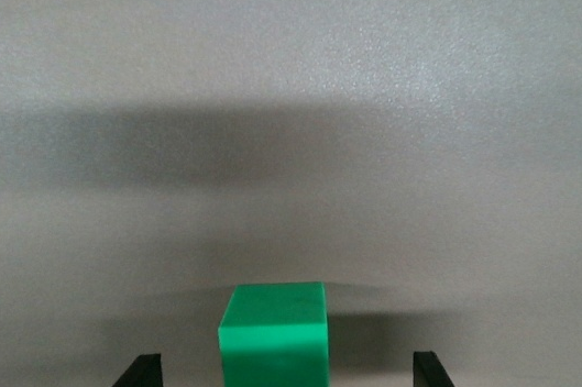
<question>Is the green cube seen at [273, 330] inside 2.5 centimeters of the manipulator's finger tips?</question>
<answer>no</answer>
